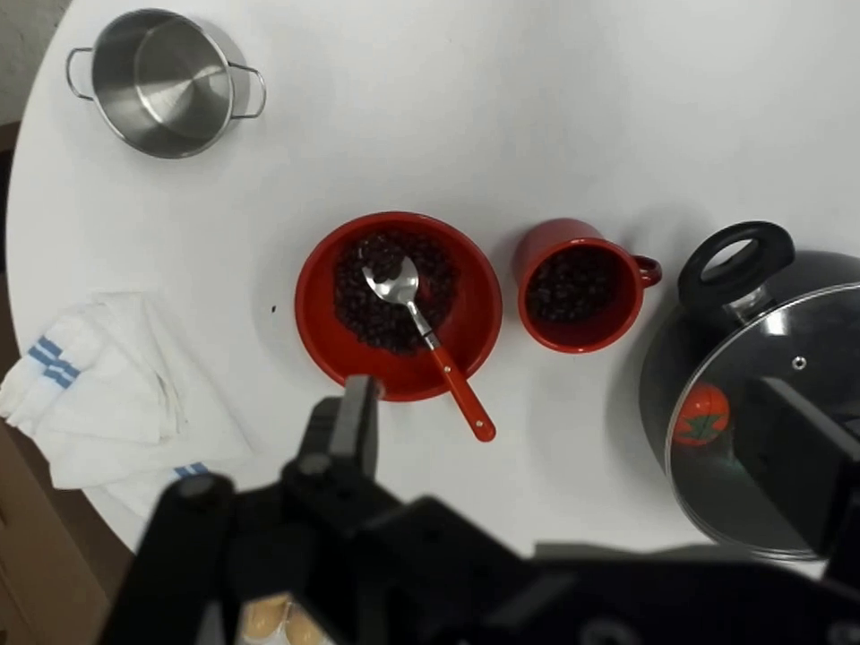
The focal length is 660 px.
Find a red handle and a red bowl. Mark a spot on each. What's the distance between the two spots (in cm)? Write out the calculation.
Red handle: pixel (460, 389), depth ≈ 52.2 cm
Red bowl: pixel (475, 349), depth ≈ 53.6 cm
Difference in the image plane ≈ 3.3 cm
Depth difference = 53.6 − 52.2 = 1.4 cm
Total distance = √(difference in the image plane² + depth difference²) = √(3.3² + 1.4²) = 3.6 cm
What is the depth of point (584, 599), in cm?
7.8
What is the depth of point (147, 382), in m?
0.591
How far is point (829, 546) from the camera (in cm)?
12.4
